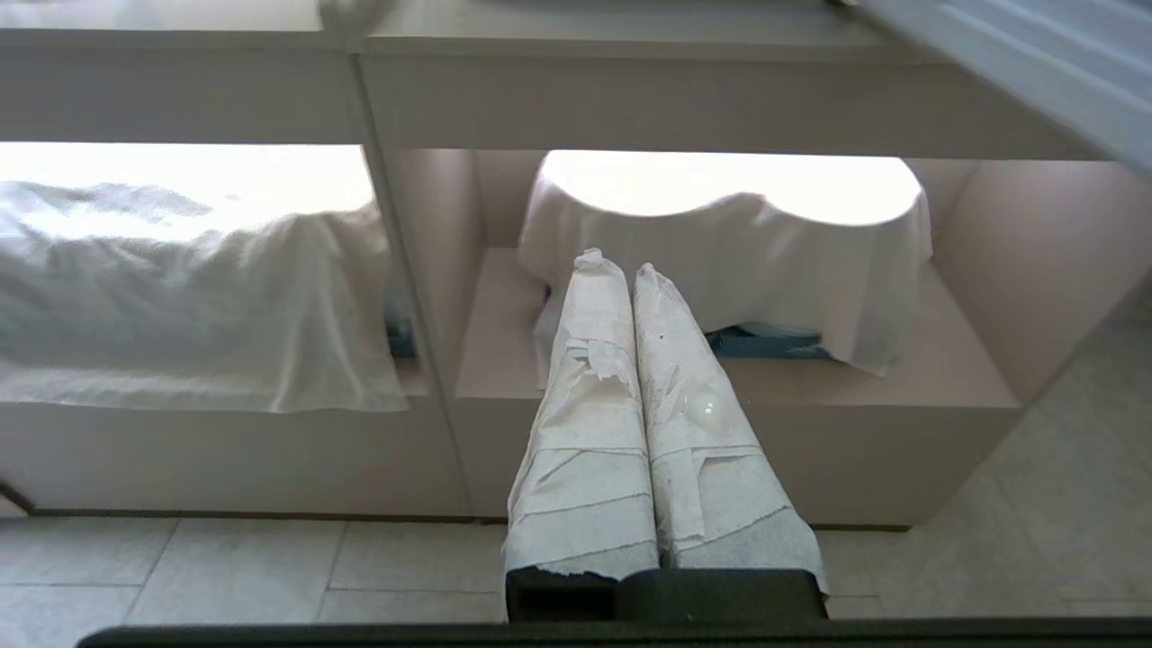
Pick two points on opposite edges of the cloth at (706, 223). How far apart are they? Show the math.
True size: about 52.6 cm
Edges: (536, 183), (918, 274)
Size in the image = sqrt((918 - 536)^2 + (274 - 183)^2) = 393 px
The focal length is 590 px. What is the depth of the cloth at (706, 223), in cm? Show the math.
Distance from the camera = focal length * true size / size in the image = 590 * 52.6 / 393 = 79.0 cm
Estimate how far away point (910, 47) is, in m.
0.470
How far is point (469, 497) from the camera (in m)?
1.032
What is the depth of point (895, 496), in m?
1.013
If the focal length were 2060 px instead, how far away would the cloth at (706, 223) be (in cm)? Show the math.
Distance from the camera = focal length * true size / size in the image = 2060 * 52.6 / 393 = 275.7 cm
